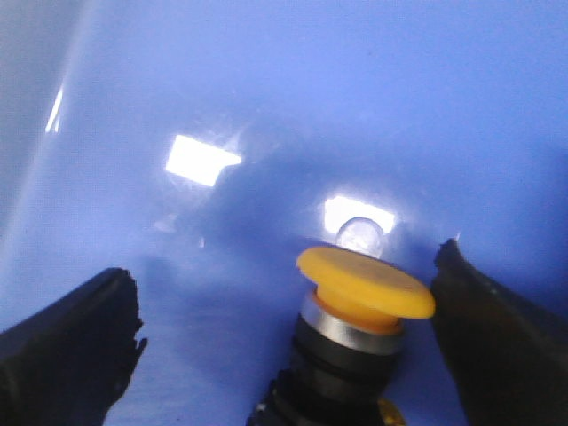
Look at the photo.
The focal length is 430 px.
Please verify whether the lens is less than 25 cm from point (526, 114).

Yep

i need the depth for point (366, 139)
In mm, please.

138 mm

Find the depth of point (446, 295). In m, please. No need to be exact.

0.10 m

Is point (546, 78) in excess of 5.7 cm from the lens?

Yep

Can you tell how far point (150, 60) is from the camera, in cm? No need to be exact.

14 cm

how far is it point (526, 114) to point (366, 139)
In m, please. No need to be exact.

0.05 m

